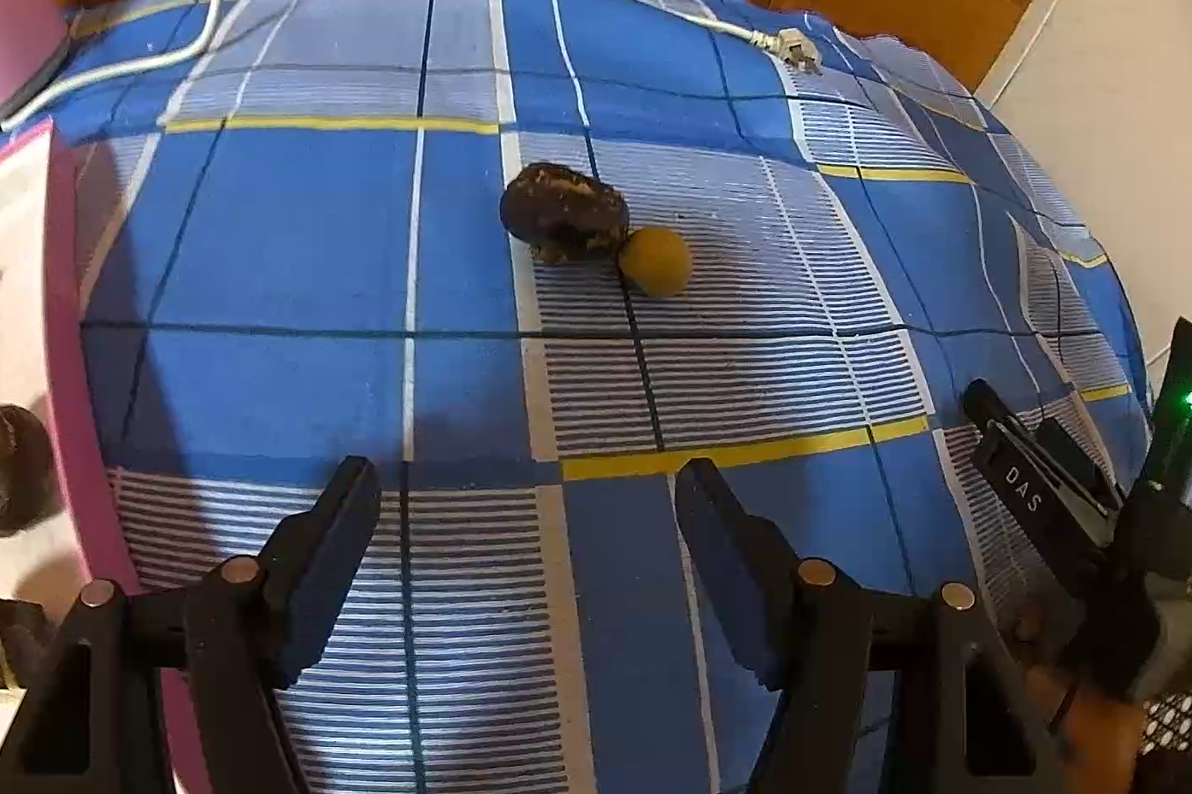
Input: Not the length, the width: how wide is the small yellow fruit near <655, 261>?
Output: 27 mm.
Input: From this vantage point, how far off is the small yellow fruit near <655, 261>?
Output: 177 mm.
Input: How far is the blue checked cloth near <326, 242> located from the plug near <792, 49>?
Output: 329 mm.
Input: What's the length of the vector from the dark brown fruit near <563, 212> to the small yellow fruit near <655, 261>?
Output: 36 mm.
